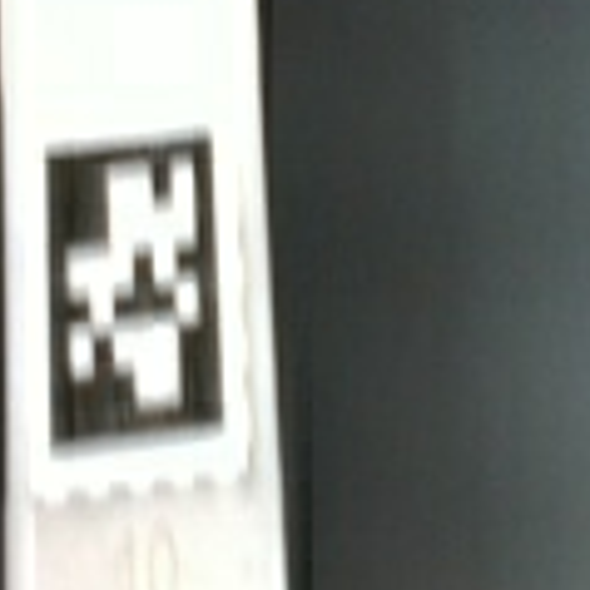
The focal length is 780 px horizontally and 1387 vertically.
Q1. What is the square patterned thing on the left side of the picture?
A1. A black-and-white fiducial marker

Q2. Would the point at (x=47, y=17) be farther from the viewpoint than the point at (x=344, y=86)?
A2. no

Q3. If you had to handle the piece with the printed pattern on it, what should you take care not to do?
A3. Cover, scratch or peel the pattern

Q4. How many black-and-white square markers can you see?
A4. One

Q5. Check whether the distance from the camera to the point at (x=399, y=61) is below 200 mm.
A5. yes

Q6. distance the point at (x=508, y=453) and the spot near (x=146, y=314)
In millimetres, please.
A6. 59 mm

